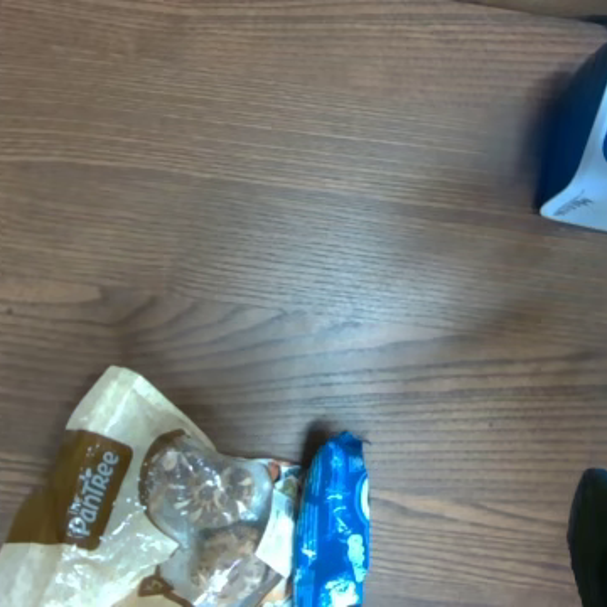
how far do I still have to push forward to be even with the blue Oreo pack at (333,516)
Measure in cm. 18 centimeters
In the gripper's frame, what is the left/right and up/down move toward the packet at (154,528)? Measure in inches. 3 inches left; 8 inches down
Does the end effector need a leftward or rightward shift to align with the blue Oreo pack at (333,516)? right
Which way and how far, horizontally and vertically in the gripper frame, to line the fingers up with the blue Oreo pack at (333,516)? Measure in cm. 4 centimeters right; 20 centimeters down
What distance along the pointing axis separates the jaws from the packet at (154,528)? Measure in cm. 18 centimeters
